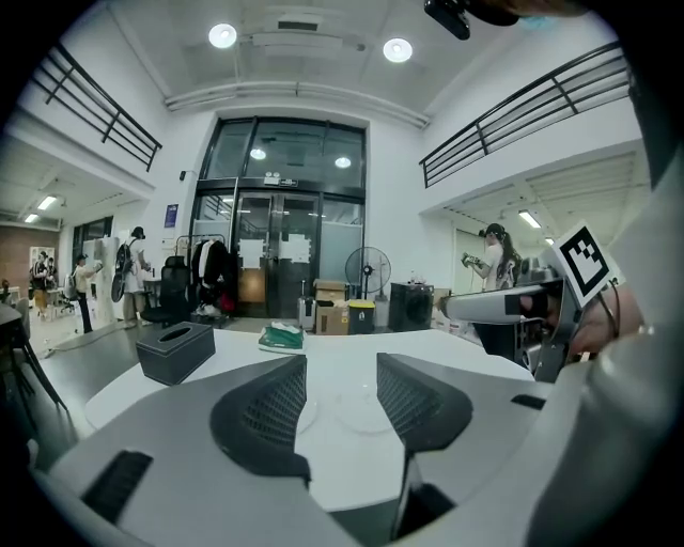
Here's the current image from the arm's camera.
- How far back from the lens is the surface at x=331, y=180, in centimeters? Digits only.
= 312
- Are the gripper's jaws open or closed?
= The gripper's jaws are open, with a gap between them.
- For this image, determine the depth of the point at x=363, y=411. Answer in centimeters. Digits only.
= 28
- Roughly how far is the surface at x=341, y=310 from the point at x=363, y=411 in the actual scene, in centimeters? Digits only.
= 204
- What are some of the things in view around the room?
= A white table, a dark box, a green packet, a standing fan, an office chair, hanging clothes, glass doors, railings and people.
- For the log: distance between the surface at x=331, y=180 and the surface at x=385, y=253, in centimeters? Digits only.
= 193
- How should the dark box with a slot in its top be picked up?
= Grip it gently by its opposite sides and keep it level, so that it isn't crushed or tipped over.
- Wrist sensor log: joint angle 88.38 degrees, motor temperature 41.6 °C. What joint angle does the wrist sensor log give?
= The log gives a joint angle of 88.38 degrees.
